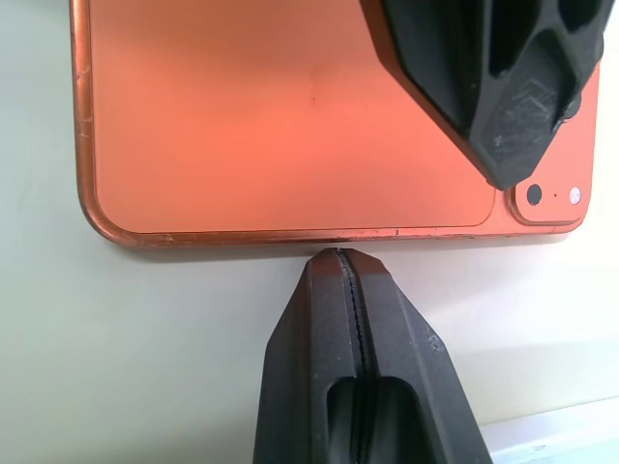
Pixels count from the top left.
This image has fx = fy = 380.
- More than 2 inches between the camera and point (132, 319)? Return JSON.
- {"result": true}
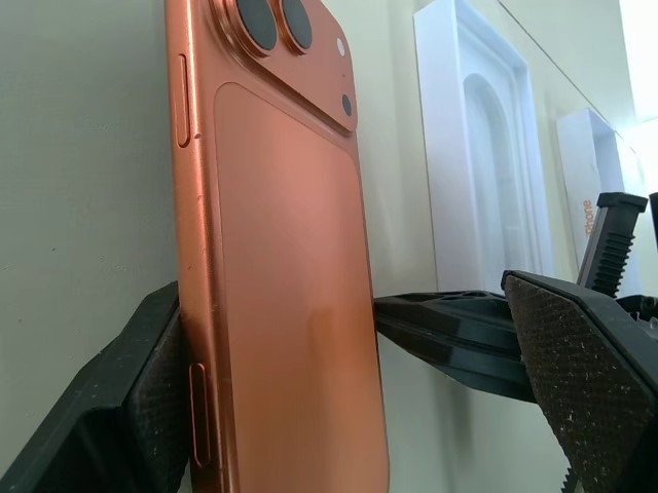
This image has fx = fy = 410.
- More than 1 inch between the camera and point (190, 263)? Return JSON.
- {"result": true}
